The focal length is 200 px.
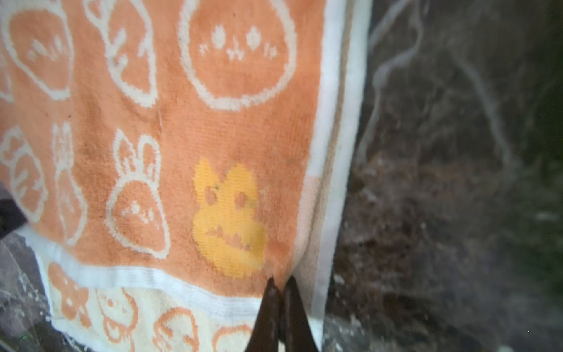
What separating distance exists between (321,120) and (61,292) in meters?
0.258

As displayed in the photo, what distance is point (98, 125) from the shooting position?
4.23 inches

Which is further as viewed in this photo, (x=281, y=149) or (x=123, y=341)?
(x=123, y=341)

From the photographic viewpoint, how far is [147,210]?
0.363 feet

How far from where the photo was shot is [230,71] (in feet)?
0.262

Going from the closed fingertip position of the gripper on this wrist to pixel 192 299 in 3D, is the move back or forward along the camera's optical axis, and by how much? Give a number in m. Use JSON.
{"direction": "forward", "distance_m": 0.021}

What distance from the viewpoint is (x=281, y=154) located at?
8.1cm

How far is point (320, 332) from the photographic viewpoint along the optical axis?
9.6 cm

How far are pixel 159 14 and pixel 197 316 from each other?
0.482 feet

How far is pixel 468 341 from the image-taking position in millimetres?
76

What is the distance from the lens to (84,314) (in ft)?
0.550

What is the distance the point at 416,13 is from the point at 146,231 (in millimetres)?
152

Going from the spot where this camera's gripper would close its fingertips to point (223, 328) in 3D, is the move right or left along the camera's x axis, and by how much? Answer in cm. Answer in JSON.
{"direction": "left", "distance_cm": 3.2}

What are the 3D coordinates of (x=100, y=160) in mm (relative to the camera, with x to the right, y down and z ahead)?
(-103, -9, 112)

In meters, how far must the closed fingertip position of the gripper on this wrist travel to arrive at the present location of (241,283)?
0.020

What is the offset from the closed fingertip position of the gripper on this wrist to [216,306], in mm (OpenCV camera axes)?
(-35, 17, 16)

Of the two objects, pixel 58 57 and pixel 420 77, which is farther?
pixel 58 57

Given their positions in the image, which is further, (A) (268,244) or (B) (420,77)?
(A) (268,244)

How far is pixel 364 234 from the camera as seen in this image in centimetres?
8.0

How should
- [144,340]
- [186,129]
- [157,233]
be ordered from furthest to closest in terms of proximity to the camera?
[144,340], [157,233], [186,129]

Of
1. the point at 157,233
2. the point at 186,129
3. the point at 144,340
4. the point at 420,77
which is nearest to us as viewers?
the point at 420,77

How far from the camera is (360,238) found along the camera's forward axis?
81 millimetres

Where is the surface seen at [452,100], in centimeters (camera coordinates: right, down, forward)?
(5.5, -2.2, 6.2)

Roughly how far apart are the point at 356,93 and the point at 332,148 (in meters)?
0.020

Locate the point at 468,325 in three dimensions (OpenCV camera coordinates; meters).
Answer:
(0.072, 0.053, 0.075)
